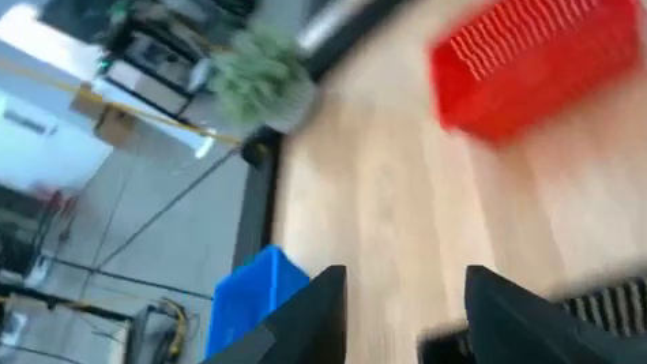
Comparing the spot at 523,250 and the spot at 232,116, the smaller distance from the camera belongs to the spot at 523,250.
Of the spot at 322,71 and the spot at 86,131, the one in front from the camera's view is the spot at 322,71.
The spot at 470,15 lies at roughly 38.8 cm from the camera.
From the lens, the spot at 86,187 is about 507.2 cm away.
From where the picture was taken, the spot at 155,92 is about 412.8 cm away.
